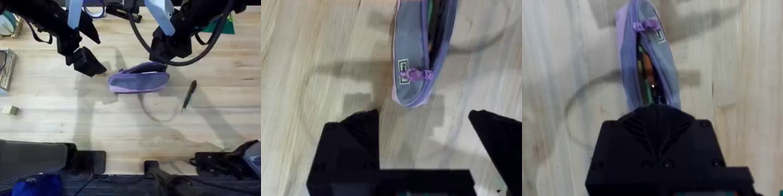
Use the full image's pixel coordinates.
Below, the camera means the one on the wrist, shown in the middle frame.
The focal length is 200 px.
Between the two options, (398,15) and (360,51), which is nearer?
(398,15)

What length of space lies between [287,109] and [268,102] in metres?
0.04

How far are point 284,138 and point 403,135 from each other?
0.739 feet

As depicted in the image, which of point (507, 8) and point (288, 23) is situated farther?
point (507, 8)

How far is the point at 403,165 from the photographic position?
0.39 meters

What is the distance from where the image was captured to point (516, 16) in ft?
1.28

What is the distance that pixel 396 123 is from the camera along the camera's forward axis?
38.0 cm

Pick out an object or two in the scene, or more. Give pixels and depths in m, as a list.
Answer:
- bag (416, 43): 0.295 m

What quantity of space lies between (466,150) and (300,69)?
0.35 m

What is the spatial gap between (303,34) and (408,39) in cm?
19.3

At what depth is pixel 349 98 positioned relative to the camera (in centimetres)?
36.9

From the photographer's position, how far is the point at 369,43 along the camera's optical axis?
1.203 ft

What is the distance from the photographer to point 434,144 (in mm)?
389

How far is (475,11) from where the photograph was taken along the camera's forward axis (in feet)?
1.26

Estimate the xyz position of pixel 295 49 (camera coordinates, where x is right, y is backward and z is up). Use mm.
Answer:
(-176, -354, 89)

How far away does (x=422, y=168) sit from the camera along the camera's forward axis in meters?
0.40

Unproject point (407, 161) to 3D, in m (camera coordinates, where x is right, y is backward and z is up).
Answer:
(0.031, -0.386, -0.122)

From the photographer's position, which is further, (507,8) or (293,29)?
(507,8)
